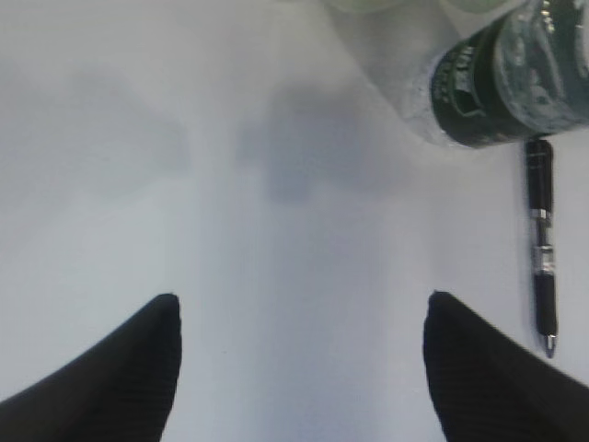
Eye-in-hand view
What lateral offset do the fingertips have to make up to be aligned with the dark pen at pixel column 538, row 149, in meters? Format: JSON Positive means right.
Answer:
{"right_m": 0.146}
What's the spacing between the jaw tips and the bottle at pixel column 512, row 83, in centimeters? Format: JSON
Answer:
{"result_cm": 12.7}
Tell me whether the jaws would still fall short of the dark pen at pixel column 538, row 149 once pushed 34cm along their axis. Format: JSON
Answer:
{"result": false}
